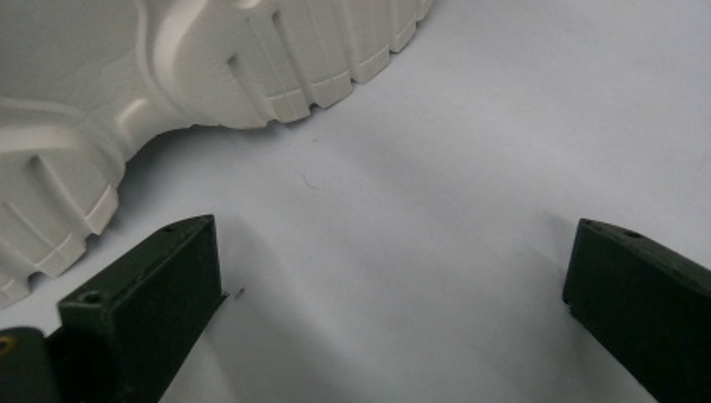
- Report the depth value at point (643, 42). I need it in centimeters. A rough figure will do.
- about 14cm
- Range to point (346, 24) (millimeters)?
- about 111mm
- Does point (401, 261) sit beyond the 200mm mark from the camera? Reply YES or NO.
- NO
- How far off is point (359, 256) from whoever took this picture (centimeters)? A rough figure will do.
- about 11cm
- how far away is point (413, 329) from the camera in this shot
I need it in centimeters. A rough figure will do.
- about 10cm
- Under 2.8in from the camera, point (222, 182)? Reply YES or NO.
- NO
